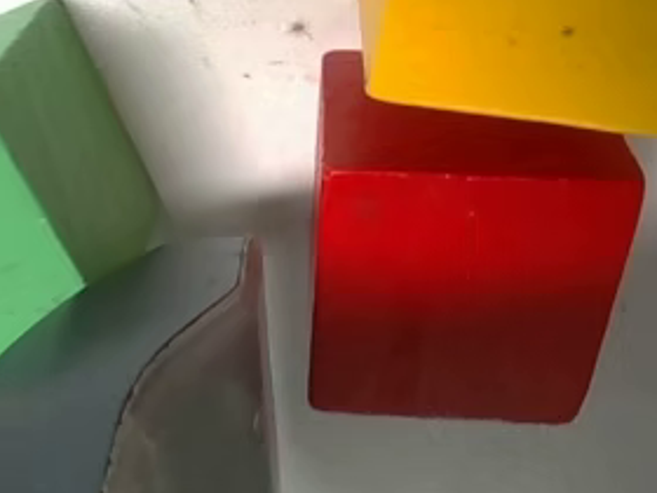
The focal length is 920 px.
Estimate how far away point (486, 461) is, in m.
0.194
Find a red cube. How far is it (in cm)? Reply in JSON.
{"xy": [475, 235], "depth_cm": 11.5}
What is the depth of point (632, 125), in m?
0.105
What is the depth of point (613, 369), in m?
0.177
